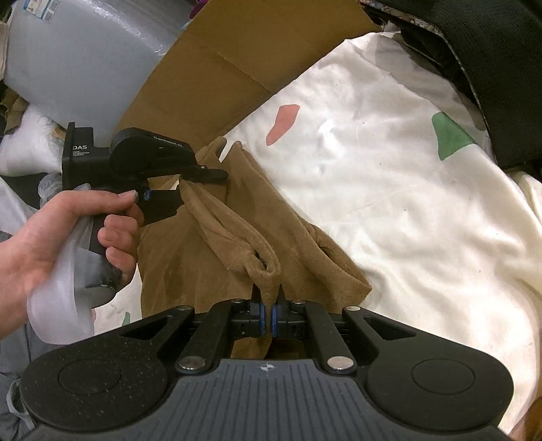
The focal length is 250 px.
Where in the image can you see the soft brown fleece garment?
(236, 244)

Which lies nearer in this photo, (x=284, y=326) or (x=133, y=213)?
(x=284, y=326)

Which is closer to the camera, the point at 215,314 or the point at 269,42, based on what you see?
the point at 215,314

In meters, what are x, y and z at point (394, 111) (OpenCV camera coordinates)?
(0.111, -0.103, 0.185)

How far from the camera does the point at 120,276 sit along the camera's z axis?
177 mm

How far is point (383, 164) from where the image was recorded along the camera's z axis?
7.12 inches

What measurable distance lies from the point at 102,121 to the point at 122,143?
57.6cm

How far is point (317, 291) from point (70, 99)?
0.820 m

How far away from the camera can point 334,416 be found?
0.118ft

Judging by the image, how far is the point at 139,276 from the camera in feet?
1.506

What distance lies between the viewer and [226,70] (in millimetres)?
396

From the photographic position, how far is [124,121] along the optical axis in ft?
1.749

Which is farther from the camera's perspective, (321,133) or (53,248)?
(321,133)

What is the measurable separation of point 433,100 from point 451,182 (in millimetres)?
88

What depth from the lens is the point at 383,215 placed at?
162 millimetres

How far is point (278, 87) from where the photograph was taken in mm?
411

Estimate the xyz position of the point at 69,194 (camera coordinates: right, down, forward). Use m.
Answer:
(-0.170, -0.029, 0.163)

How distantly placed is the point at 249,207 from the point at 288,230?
73 millimetres
